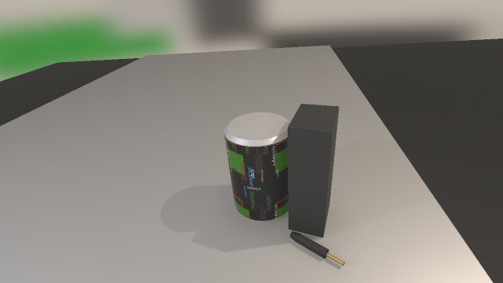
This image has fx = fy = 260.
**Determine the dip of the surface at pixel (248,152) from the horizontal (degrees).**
90

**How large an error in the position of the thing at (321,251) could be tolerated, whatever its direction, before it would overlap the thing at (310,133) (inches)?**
0.2

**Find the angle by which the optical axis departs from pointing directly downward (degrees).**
60

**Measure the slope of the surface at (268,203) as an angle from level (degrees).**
90

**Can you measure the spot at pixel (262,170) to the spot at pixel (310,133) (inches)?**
2.7

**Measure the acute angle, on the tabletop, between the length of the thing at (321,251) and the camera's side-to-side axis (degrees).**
40

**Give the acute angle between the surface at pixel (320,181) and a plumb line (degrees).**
0

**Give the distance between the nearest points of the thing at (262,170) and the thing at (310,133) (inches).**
0.2

